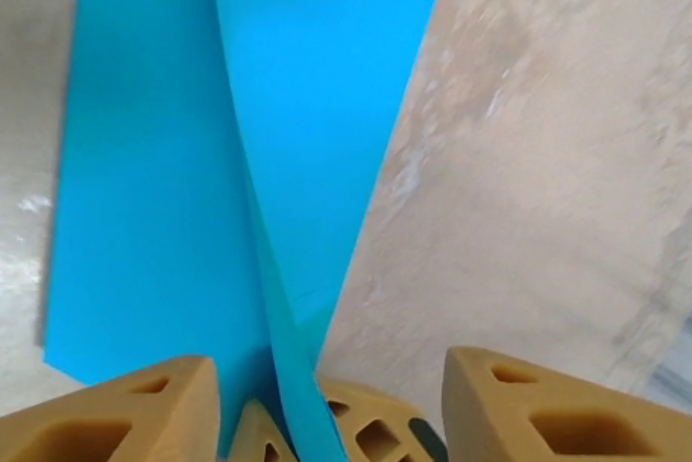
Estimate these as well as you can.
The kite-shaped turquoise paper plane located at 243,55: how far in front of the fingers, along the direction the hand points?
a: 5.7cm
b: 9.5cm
a
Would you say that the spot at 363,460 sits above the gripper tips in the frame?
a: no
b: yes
a
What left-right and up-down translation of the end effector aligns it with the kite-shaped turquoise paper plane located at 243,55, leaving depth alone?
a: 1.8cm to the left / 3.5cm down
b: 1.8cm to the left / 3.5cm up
b
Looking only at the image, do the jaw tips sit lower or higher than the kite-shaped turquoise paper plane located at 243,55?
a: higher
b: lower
b
